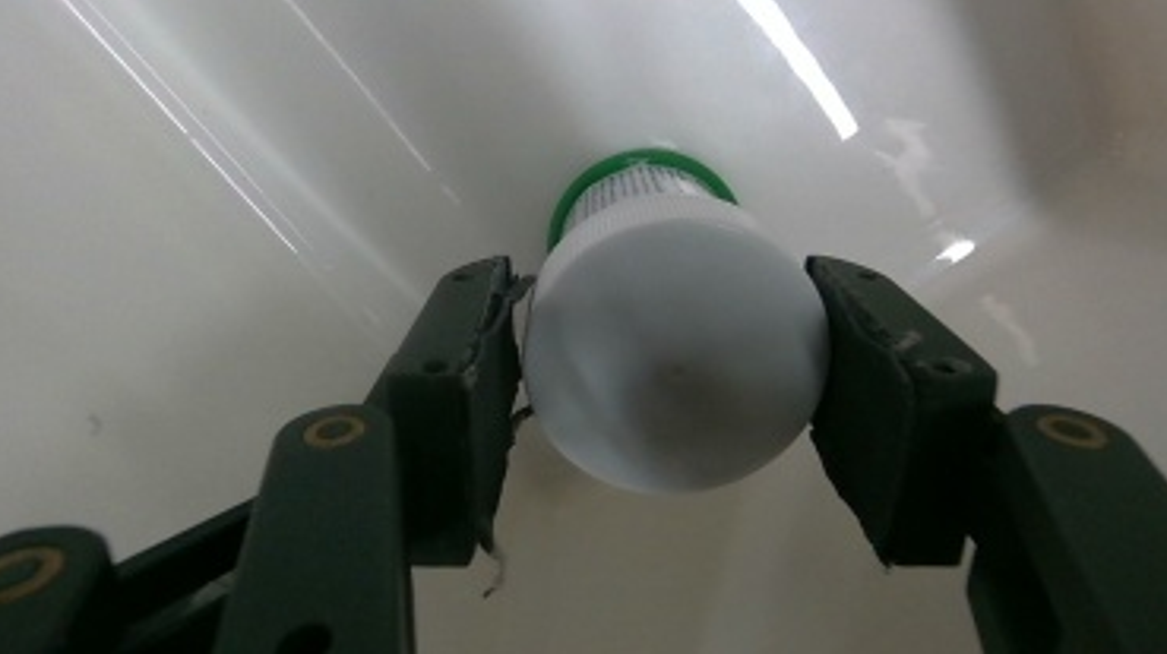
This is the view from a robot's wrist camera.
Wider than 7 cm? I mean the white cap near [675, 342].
no
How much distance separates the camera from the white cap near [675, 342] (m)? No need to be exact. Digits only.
0.09
